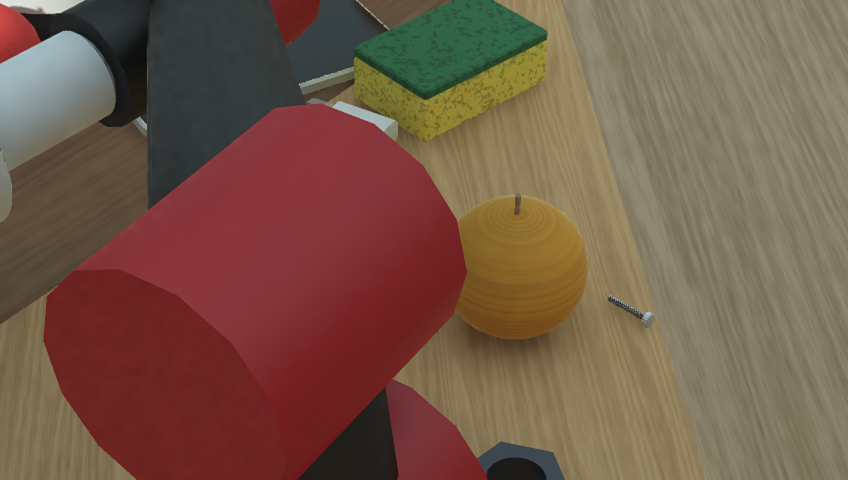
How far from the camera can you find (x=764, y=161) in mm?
2005

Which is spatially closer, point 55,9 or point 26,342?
point 26,342

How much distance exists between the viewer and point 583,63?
2160 millimetres

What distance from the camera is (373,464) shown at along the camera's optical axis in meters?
0.463

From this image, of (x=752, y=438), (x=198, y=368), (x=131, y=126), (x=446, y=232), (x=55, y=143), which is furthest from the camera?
(x=752, y=438)

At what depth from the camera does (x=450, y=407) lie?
78.9 cm

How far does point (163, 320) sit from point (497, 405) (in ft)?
1.301

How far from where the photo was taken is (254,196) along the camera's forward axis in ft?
1.405

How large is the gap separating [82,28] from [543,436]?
0.878 ft

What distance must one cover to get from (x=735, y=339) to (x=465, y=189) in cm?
91.3

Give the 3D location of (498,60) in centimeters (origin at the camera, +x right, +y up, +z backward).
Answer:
(4.0, 9.5, -95.2)

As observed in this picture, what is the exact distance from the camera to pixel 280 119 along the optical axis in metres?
0.460

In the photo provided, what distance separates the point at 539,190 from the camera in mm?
913

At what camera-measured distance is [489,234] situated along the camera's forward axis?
31.13 inches

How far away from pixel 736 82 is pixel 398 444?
1701 mm

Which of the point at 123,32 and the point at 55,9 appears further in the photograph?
the point at 55,9

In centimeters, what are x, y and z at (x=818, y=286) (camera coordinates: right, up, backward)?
(40.4, -4.8, -183.5)

